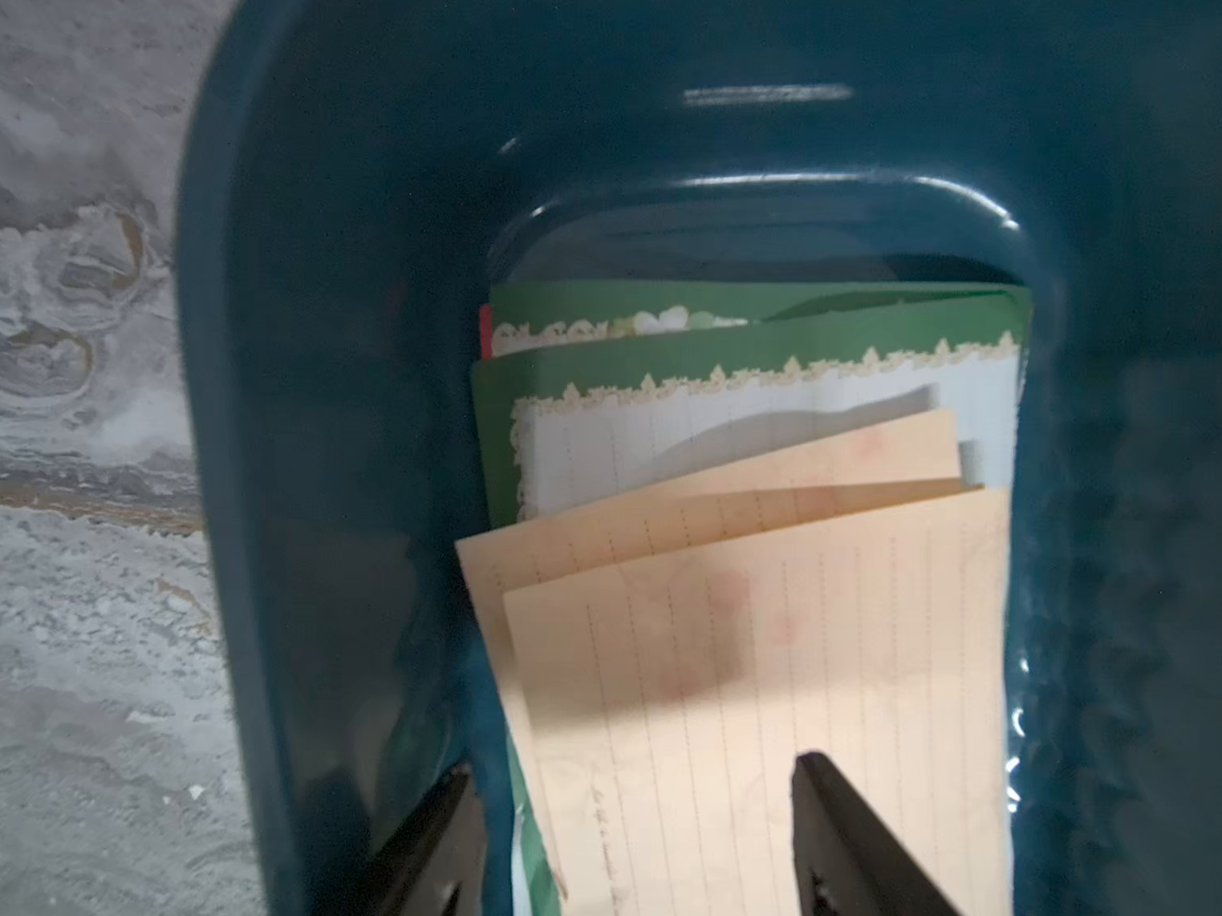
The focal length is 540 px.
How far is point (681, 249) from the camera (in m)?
0.114
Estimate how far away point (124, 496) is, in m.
0.122
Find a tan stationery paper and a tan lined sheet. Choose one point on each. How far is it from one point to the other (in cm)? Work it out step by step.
Tan stationery paper: at (723, 657), depth ≈ 11.1 cm
Tan lined sheet: at (840, 473), depth ≈ 10.9 cm
Difference in the image plane ≈ 4.2 cm
Depth difference = 11.1 − 10.9 = 0.2 cm
Total distance = √(difference in the image plane² + depth difference²) = √(4.2² + 0.2²) = 4.2 cm
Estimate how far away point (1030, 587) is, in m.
0.131
